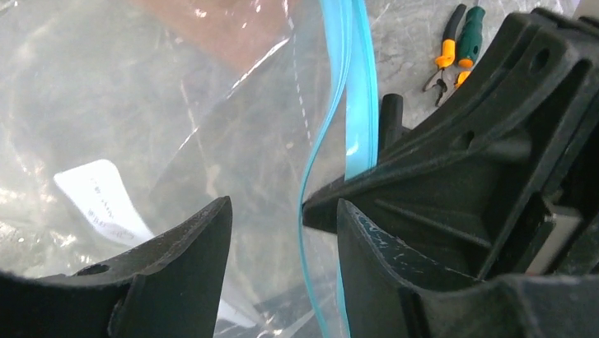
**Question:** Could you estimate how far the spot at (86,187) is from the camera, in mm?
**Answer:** 288 mm

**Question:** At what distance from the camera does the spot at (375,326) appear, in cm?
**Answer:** 7.9 cm

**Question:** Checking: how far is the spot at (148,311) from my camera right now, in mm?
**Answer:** 69 mm

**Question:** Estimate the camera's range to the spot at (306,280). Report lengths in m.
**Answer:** 0.344 m

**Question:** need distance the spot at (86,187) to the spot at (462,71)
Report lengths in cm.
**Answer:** 41.8 cm

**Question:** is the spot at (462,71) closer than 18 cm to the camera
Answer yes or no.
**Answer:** No

